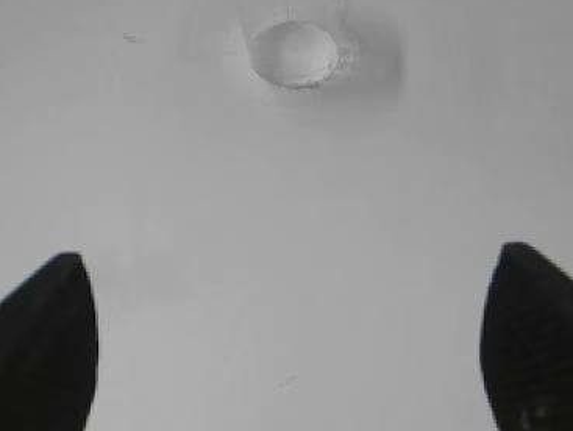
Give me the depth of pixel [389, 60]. 16.9 inches
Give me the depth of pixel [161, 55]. 17.1 inches
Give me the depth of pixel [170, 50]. 17.2 inches
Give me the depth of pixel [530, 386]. 4.2 inches
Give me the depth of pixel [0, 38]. 17.6 inches
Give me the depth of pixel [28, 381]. 3.7 inches
